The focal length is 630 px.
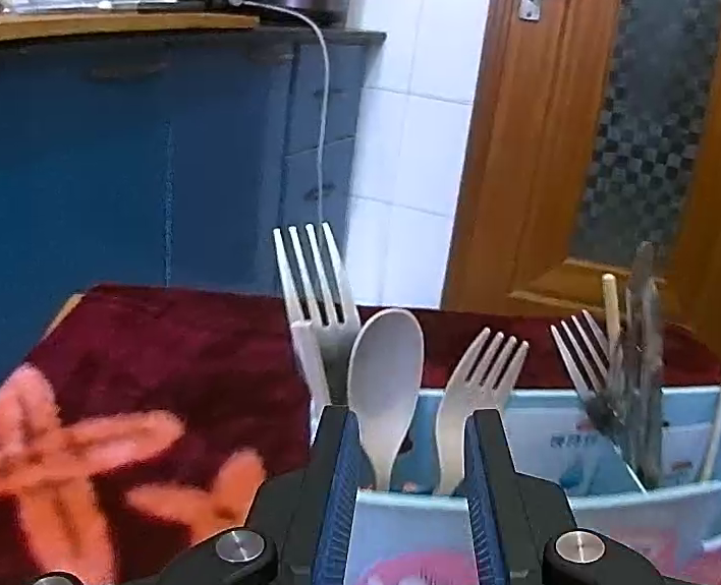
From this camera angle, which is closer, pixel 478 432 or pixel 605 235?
pixel 478 432

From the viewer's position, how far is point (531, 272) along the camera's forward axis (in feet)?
4.952

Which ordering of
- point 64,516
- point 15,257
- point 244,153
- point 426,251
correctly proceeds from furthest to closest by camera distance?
point 426,251
point 244,153
point 15,257
point 64,516

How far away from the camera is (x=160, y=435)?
1.125 ft

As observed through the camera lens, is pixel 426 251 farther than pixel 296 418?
Yes

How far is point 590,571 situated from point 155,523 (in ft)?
0.854

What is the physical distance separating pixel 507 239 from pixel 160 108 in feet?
3.022

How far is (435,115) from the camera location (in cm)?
153.1

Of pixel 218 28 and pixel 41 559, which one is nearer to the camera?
pixel 41 559

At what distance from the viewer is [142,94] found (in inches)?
31.86

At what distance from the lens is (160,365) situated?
407 mm

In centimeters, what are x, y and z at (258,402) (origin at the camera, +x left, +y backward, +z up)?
(6.5, -38.7, -6.9)

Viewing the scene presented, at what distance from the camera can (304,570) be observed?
78mm

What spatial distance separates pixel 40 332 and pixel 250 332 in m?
0.447

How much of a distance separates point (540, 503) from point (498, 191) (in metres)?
1.421

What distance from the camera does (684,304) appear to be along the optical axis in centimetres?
141.9

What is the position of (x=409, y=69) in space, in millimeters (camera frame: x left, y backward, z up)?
(-119, -1512, 560)

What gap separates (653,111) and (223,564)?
1.460 m

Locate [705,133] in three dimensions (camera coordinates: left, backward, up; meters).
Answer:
(-0.791, -1.263, 0.364)

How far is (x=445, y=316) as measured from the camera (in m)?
0.522

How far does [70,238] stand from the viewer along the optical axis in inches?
30.17

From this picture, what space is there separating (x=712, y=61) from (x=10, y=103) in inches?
53.72

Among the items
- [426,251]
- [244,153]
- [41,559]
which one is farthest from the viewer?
[426,251]
